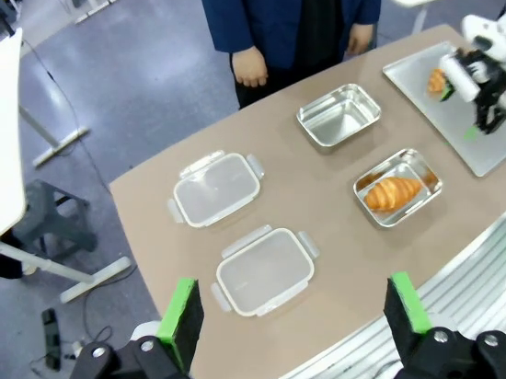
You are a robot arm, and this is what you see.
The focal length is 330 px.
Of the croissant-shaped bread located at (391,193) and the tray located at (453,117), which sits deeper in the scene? the tray
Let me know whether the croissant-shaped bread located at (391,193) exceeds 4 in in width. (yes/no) no
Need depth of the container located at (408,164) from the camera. ~759 mm
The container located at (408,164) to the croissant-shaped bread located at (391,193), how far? ~109 mm
